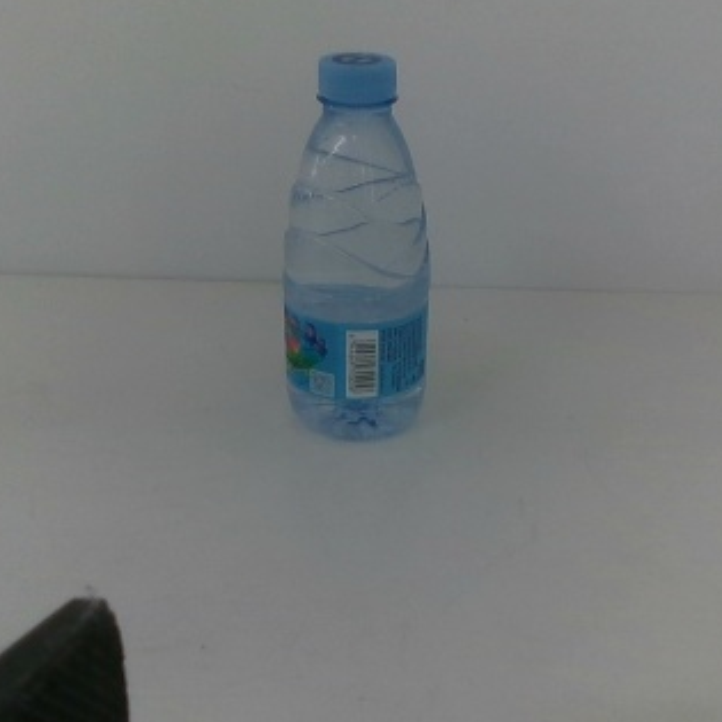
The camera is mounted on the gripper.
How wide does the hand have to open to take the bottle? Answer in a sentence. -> The bottle has a width of 62mm.
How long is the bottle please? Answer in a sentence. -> Measured end to end, the bottle is approximately 166mm.
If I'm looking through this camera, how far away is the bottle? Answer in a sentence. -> The bottle appears at a camera distance of 442mm.
